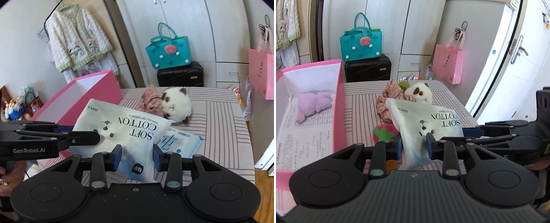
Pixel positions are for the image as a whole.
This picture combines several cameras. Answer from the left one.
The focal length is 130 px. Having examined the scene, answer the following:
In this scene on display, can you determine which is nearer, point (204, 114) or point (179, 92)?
point (179, 92)

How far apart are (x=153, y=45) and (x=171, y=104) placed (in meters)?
0.729

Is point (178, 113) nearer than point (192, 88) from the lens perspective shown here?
Yes

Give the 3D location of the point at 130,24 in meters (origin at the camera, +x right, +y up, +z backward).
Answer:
(-0.045, 0.808, -0.876)

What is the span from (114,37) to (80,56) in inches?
16.81

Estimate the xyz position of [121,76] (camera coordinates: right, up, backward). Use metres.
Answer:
(-0.158, 0.490, -1.423)

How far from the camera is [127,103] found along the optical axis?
1.361ft

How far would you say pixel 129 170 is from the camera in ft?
0.443

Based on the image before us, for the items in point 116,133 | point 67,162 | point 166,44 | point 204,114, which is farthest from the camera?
point 166,44

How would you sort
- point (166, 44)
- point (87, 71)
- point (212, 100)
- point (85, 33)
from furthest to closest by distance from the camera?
1. point (87, 71)
2. point (85, 33)
3. point (166, 44)
4. point (212, 100)

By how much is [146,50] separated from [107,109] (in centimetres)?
82.6

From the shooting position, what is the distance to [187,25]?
722mm

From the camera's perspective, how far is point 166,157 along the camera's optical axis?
98 mm

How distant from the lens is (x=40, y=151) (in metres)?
0.090

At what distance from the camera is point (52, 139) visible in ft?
0.336

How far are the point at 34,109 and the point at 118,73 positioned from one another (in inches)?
38.97

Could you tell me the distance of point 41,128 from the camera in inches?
6.08

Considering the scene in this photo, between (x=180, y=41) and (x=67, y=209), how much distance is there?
932 mm

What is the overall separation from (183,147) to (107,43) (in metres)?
1.194

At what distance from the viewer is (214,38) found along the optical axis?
2.307ft

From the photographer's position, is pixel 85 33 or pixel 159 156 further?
pixel 85 33

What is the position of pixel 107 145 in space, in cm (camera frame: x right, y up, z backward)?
(-3.5, -3.2, -15.3)

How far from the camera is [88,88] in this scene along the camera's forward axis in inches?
18.91
